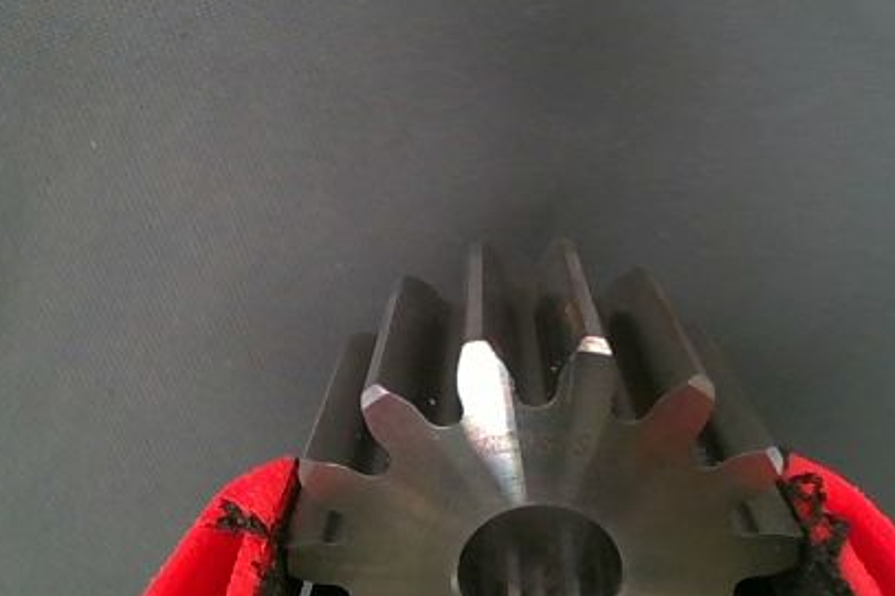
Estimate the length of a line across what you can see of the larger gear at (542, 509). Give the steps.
True size ≈ 4.3 cm
Edge pixels: (318, 425), (738, 582)
Size in the image = √((738 - 318)² + (582 - 425)²) = 448 px
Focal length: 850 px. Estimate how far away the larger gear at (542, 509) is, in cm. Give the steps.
Distance from the camera = focal length × true size / size in the image = 850 × 4.3 / 448 = 8.2 cm
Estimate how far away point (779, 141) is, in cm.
14.7
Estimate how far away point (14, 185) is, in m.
0.146
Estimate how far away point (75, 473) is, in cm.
17.0
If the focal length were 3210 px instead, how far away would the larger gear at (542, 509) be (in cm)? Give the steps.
Distance from the camera = focal length × true size / size in the image = 3210 × 4.3 / 448 = 30.8 cm
